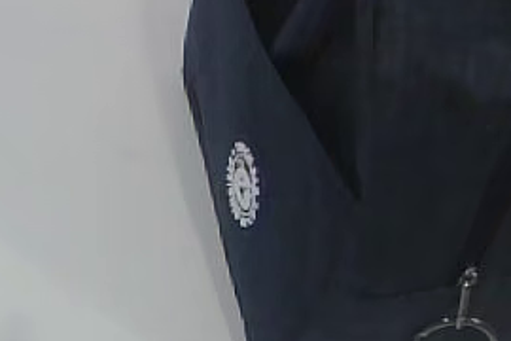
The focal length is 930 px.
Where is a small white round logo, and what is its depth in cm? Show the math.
Location: (241, 180)
Endpoints: (234, 145), (251, 226)
Apparent size = √((251 − 234)² + (226 − 145)²) = 83 px
Real size ≈ 3.4 cm
Distance from the camera = focal length × real size / apparent size = 930 × 3.4 / 83 = 38.1 cm
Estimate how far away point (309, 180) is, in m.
0.30
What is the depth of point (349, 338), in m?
0.33
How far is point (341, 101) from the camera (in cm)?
28.5
